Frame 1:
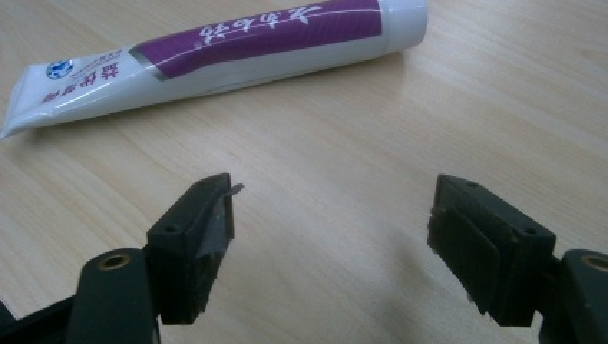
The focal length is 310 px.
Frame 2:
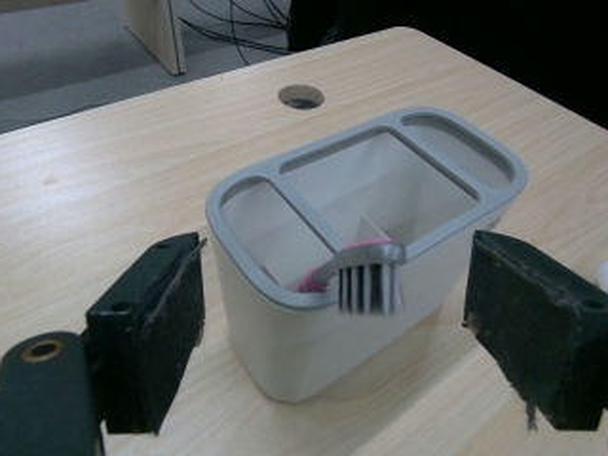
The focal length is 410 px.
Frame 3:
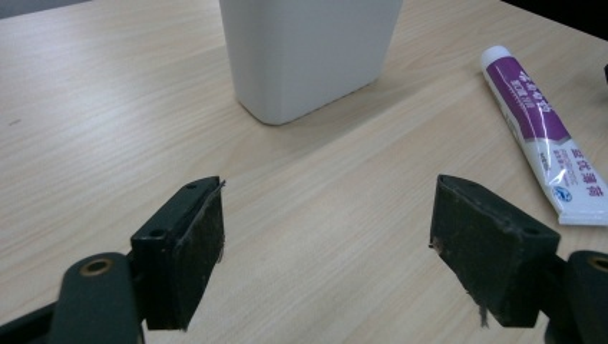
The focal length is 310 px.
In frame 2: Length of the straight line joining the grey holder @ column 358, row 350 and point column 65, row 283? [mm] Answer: about 196 millimetres
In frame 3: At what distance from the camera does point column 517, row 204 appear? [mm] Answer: about 232 millimetres
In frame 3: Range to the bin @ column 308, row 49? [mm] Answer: about 223 millimetres
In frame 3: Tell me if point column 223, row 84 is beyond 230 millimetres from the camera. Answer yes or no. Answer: yes
